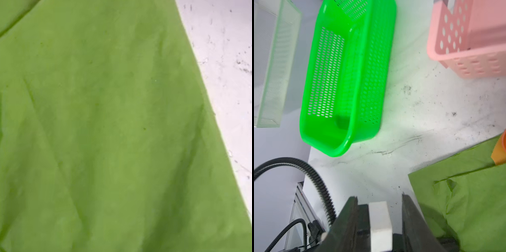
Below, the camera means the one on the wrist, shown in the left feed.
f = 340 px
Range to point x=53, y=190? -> 10.5 centimetres
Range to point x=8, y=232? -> 9.4 centimetres
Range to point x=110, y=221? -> 11.1 centimetres
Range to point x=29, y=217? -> 9.8 centimetres
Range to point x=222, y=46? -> 20.6 centimetres
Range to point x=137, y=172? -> 12.2 centimetres
